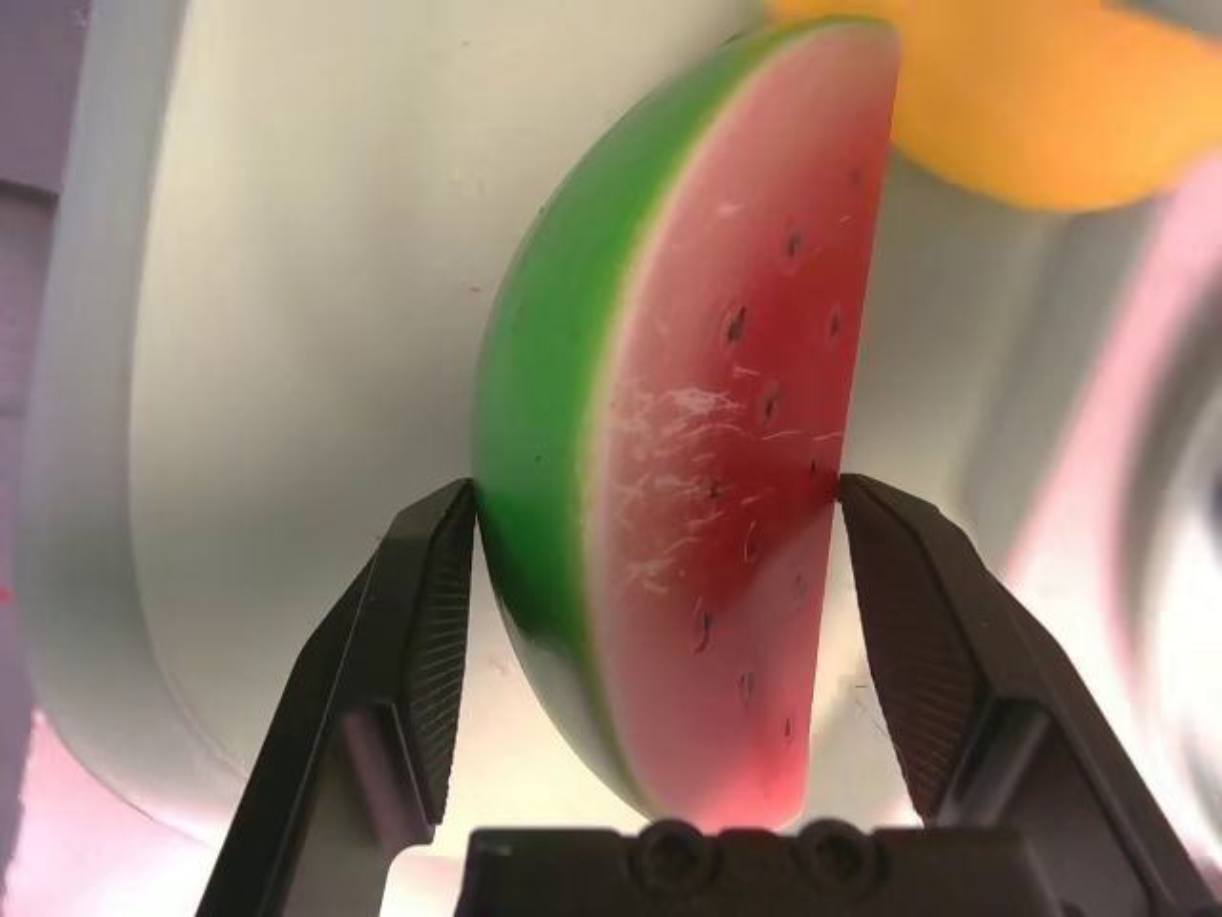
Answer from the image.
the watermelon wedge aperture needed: 6 cm.
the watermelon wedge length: 11 cm.
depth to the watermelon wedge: 10 cm.
